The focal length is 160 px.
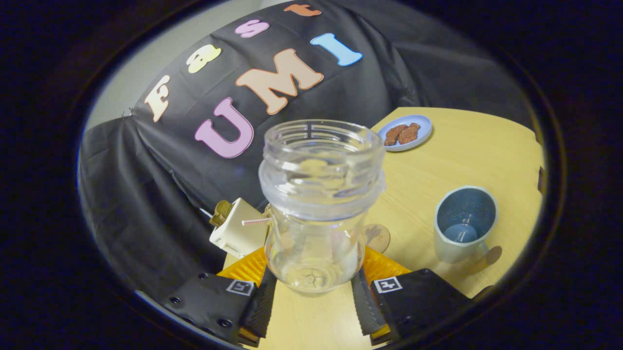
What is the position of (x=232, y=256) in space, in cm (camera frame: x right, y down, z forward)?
(-33.0, 34.2, 49.9)

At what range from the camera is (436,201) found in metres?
0.220

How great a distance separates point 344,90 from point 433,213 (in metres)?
0.697

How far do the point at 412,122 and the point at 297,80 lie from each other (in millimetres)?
533

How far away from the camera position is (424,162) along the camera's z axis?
314 mm

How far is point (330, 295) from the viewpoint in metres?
0.197

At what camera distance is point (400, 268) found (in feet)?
0.261

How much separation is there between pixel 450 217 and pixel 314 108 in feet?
2.264

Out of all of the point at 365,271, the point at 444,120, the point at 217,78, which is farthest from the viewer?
the point at 217,78

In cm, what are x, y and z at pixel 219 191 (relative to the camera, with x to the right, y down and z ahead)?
(-51.6, 6.2, 74.3)

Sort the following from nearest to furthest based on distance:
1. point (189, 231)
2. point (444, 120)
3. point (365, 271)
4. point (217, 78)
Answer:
point (365, 271), point (444, 120), point (217, 78), point (189, 231)

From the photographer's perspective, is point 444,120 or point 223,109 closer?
point 444,120

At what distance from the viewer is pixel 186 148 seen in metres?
0.624

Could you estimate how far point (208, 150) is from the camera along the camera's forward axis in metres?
0.656

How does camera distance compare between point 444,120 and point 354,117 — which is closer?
point 444,120

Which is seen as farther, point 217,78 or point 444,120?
point 217,78

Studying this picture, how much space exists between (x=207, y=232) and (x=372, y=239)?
84.7 centimetres

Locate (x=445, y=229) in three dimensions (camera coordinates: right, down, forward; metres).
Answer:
(0.184, 0.079, 0.160)

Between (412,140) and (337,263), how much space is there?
1.395 ft

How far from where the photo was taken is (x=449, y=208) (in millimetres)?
135

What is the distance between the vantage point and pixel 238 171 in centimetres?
72.0

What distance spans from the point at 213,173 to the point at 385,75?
1080mm

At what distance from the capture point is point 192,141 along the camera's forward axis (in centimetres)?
62.0
